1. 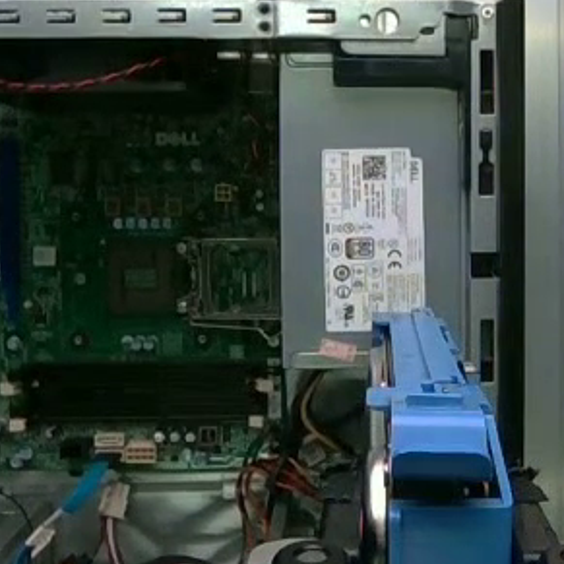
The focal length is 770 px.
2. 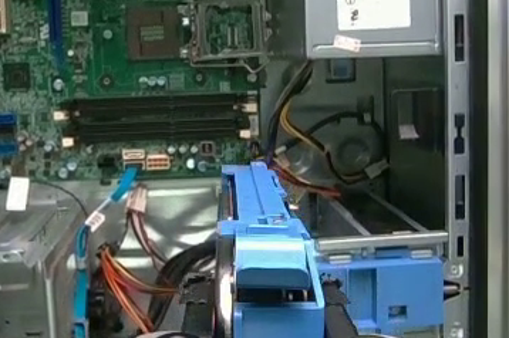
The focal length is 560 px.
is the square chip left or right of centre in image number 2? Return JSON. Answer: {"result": "left"}
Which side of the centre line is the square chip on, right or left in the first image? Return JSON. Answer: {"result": "left"}
